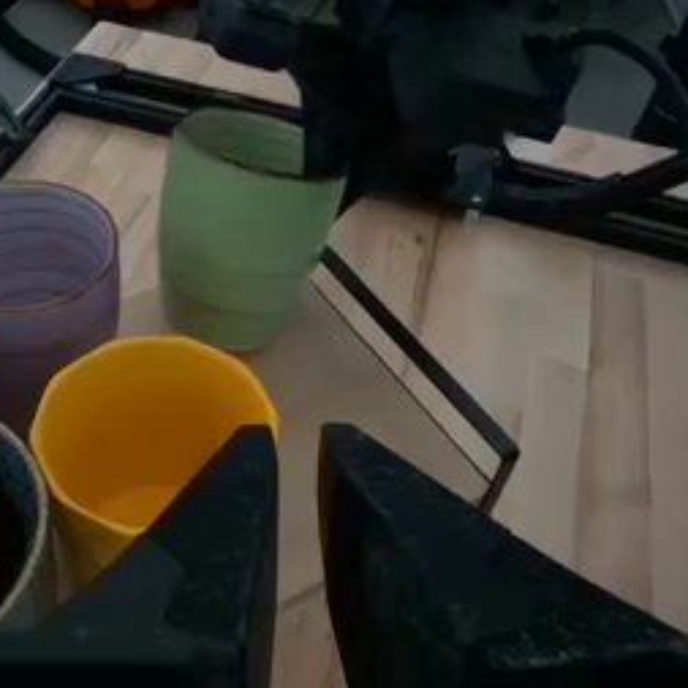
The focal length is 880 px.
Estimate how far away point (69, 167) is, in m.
0.831
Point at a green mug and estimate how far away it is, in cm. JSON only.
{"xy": [248, 224], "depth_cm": 40.3}
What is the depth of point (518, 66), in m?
0.351
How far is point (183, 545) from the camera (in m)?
0.073
